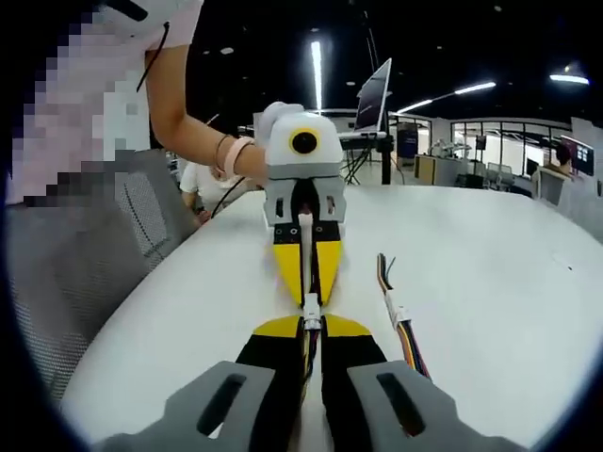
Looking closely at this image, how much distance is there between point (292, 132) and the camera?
0.162m

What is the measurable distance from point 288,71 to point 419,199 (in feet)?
13.711

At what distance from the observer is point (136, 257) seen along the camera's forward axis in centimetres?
17.7

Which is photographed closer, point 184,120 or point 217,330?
point 217,330

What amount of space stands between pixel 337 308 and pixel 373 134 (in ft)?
1.540

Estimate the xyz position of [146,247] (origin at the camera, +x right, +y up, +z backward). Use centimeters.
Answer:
(-20.8, -2.2, -19.8)

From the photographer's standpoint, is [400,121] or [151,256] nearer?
[151,256]

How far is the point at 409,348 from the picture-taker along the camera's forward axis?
93 mm

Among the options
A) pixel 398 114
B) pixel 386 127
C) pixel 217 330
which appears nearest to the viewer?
pixel 217 330

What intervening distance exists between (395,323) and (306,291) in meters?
0.072

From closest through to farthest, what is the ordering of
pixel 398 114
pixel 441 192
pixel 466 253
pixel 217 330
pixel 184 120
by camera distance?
pixel 217 330 < pixel 466 253 < pixel 184 120 < pixel 441 192 < pixel 398 114

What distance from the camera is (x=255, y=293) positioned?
162mm

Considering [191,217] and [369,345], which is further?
[191,217]

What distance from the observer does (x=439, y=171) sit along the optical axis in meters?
3.667

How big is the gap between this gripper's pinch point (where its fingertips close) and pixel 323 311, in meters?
0.013

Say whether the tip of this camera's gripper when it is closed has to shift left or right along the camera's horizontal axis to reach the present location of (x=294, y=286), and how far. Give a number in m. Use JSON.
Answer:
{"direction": "left", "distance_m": 0.020}

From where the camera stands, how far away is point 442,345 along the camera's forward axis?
9.3cm

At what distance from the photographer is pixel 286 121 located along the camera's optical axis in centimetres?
16.0

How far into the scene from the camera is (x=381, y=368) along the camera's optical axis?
0.051 meters

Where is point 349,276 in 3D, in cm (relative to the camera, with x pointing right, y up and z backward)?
(3.9, -4.2, -17.8)

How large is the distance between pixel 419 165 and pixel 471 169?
1431mm

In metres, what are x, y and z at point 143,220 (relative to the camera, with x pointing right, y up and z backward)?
(-0.219, 0.013, -0.202)

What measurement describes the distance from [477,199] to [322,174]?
0.539 meters

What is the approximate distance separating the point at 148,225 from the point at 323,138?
247 mm

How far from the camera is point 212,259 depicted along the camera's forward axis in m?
0.216

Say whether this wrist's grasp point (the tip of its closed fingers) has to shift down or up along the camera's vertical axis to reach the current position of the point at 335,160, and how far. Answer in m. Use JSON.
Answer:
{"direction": "up", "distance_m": 0.121}

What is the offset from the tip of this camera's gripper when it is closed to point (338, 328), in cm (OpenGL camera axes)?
(0.4, 0.8, 4.0)
